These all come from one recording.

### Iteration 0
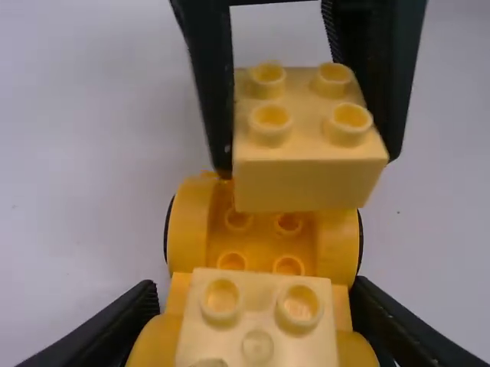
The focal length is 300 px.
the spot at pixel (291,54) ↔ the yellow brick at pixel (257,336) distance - 20.1 centimeters
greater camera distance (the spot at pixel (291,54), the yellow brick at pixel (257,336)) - The spot at pixel (291,54)

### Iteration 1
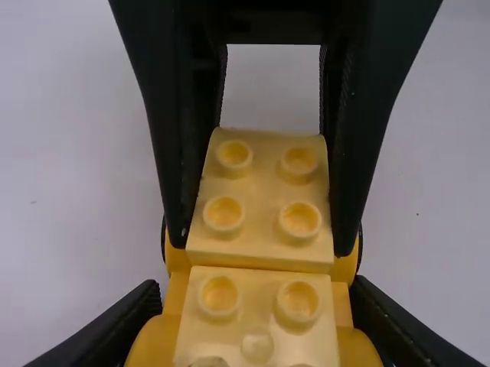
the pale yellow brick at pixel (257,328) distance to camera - 5.7 centimeters
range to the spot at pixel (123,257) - 11.2 centimeters
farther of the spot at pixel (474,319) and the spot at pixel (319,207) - The spot at pixel (474,319)

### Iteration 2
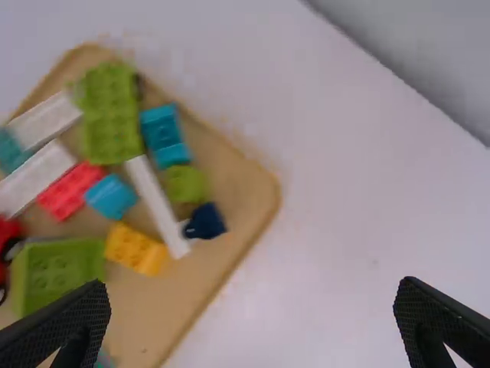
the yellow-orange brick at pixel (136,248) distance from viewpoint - 28.1 centimeters

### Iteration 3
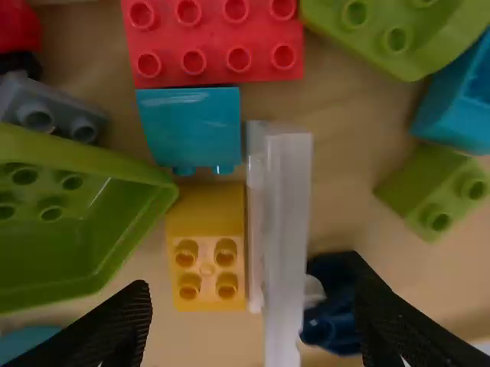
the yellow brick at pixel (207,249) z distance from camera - 12.0 centimeters
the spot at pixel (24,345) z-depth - 14.3 centimeters
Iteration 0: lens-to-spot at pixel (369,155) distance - 6.2 centimeters
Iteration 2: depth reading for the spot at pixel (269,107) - 31.9 centimeters
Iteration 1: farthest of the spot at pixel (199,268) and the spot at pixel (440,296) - The spot at pixel (440,296)
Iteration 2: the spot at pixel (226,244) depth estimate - 30.6 centimeters
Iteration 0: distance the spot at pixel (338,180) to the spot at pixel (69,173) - 12.6 centimeters
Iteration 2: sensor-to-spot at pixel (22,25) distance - 30.6 centimeters
